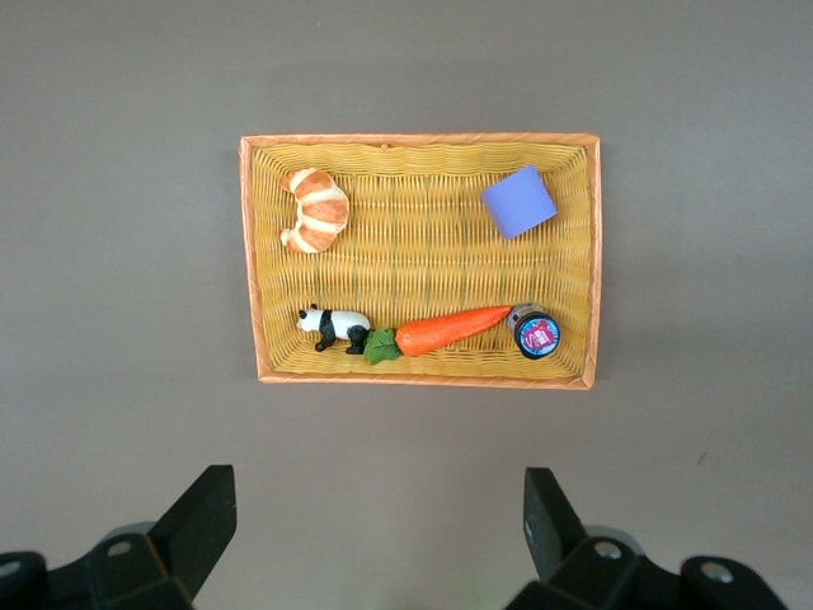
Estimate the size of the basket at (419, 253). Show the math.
Actual span ~ 39.5 cm
Opposite edges: (247, 261), (600, 261)
Span in the image = 600 - 247 = 353 px
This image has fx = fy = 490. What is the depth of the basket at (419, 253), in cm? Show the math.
Distance = focal length * actual span / span in the image = 490 * 39.5 / 353 = 54.8 cm
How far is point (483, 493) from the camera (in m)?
0.654
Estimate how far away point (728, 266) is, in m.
0.590
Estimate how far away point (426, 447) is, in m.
0.649
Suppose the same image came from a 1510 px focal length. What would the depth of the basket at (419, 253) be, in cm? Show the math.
Distance = focal length * actual span / span in the image = 1510 * 39.5 / 353 = 169.0 cm
